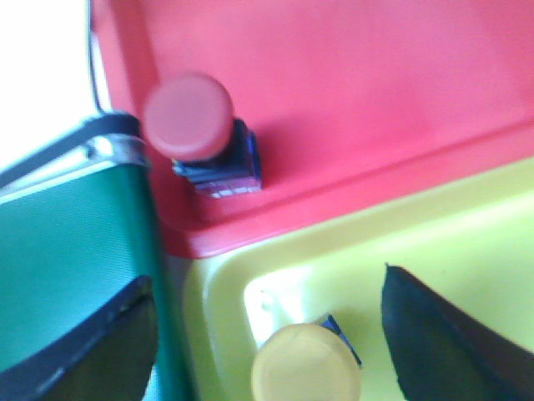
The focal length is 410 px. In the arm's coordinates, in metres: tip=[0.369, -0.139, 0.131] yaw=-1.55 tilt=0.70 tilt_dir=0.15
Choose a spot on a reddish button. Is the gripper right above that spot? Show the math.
Reddish button: pixel (189, 110)
Where the gripper would land: (298, 316)
Gap right in the image ~ -0.036 m
Gap up in the image ~ 0.081 m
Image right, in the arm's axes = (cos(yaw), sin(yaw)) = (cos(-1.55), sin(-1.55)) = (0.021, -1.000)
Image up, in the arm's axes = (-sin(yaw), cos(yaw)) = (1.000, 0.021)
Move = gap right * image right + gap up * image up = -0.036 * (0.021, -1.000) + 0.081 * (1.000, 0.021) = (0.080, 0.038) m
Goal = tip + move = (0.369, -0.139) + (0.080, 0.038) = (0.449, -0.101) m
Length of the move = sqrt(0.080**2 + 0.038**2) = 0.089 m
Lined up (within 0.02 m)? 0.089 >= 0.02, so no
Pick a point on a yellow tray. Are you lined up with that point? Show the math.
Yellow tray: pixel (462, 234)
Where the gripper would land: (298, 316)
Gap right in the image ~ 0.089 m
Gap up in the image ~ 0.040 m
Image right, in the arm's axes = (cos(yaw), sin(yaw)) = (cos(-1.55), sin(-1.55)) = (0.021, -1.000)
Image up, in the arm's axes = (-sin(yaw), cos(yaw)) = (1.000, 0.021)
Move = gap right * image right + gap up * image up = 0.089 * (0.021, -1.000) + 0.040 * (1.000, 0.021) = (0.042, -0.088) m
Goal = tip + move = (0.369, -0.139) + (0.042, -0.088) = (0.411, -0.227) m
Length of the move = sqrt(0.042**2 + (-0.088)**2) = 0.098 m
Lined up (within 0.02 m)? 0.098 >= 0.02, so no
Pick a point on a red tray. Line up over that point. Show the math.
Red tray: pixel (373, 102)
Where the gripper would land: (298, 316)
Gap right in the image ~ 0.051 m
Gap up in the image ~ 0.121 m
Image right, in the arm's axes = (cos(yaw), sin(yaw)) = (cos(-1.55), sin(-1.55)) = (0.021, -1.000)
Image up, in the arm's axes = (-sin(yaw), cos(yaw)) = (1.000, 0.021)
Move = gap right * image right + gap up * image up = 0.051 * (0.021, -1.000) + 0.121 * (1.000, 0.021) = (0.122, -0.048) m
Goal = tip + move = (0.369, -0.139) + (0.122, -0.048) = (0.491, -0.187) m
Length of the move = sqrt(0.122**2 + (-0.048)**2) = 0.131 m
Lined up before moving (within 0.02 m)? 0.131 >= 0.02, so no
